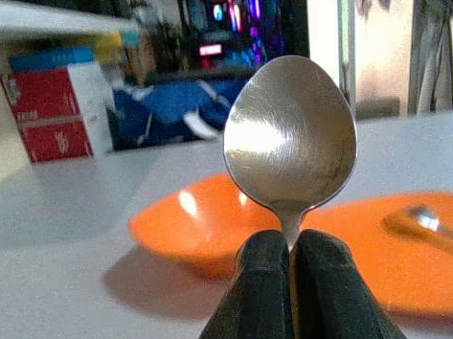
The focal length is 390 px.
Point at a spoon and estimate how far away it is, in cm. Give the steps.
Position in the image: (289, 142)
Endpoints: (240, 188), (344, 96)
Apparent size = √((344 - 240)² + (188 - 96)²) = 139 px
Actual size ≈ 4.7 cm
Distance from the camera = focal length · actual size / apparent size = 390 · 4.7 / 139 = 13.2 cm
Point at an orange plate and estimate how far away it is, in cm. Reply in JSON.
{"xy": [449, 247], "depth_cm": 38.5}
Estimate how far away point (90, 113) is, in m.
0.891
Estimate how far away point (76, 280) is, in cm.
40.8
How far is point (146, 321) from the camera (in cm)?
33.7
